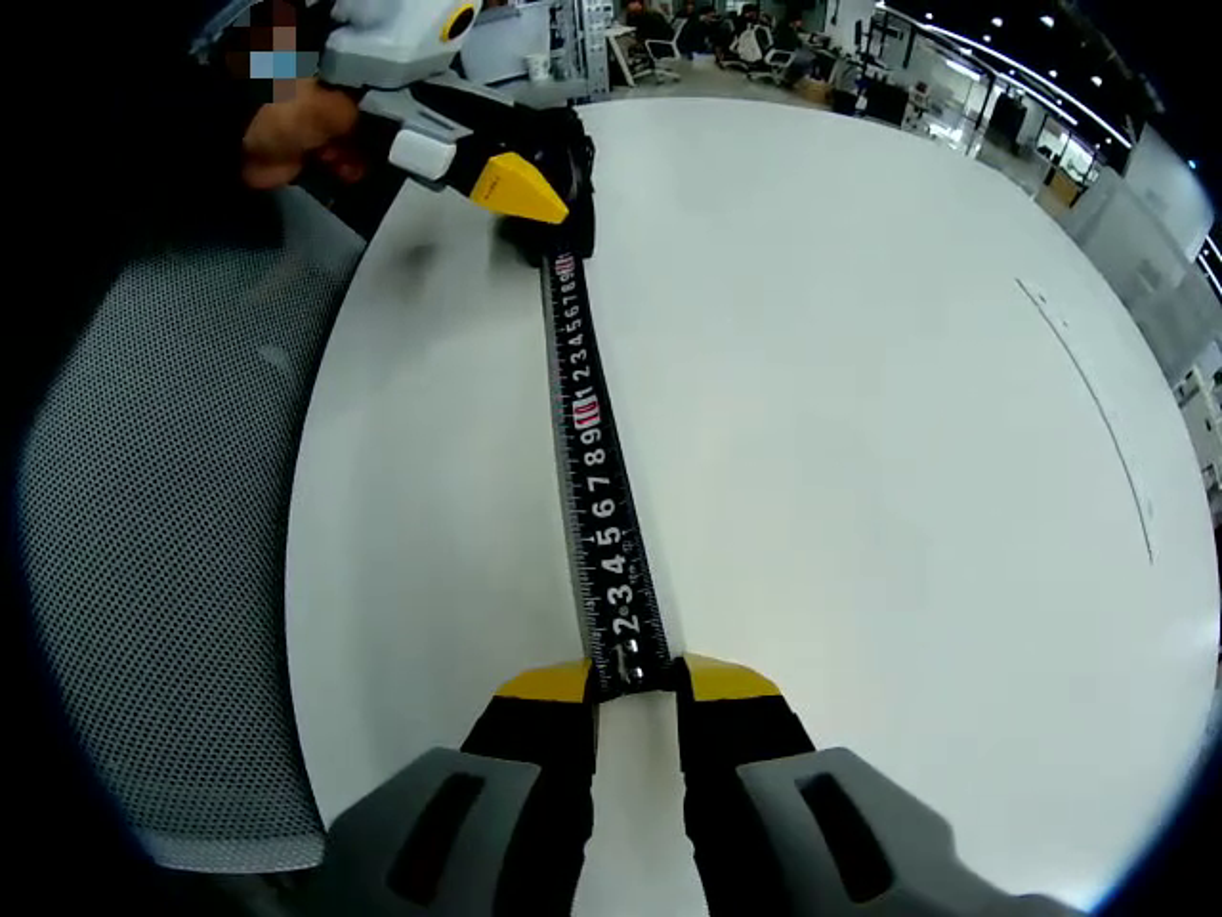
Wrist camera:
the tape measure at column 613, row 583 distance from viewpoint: 0.124 m
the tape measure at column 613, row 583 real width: 0.025 m
